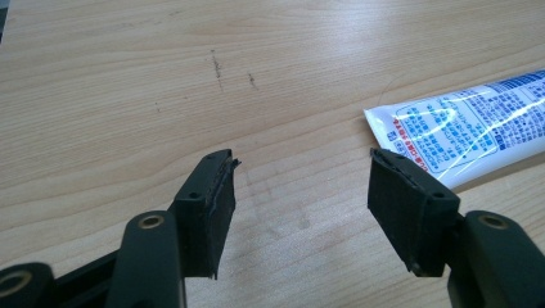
Looking at the spot at pixel [202, 27] and the spot at pixel [532, 281], what sits nearer the lens is the spot at pixel [532, 281].
Depth comparison of the spot at pixel [423, 267] and the spot at pixel [131, 54]: the farther is the spot at pixel [131, 54].
As for the spot at pixel [161, 235] and the spot at pixel [62, 272], the farther away is the spot at pixel [62, 272].
The straight-line distance between the spot at pixel [423, 267] and the spot at pixel [131, 54] is 22.1 centimetres.
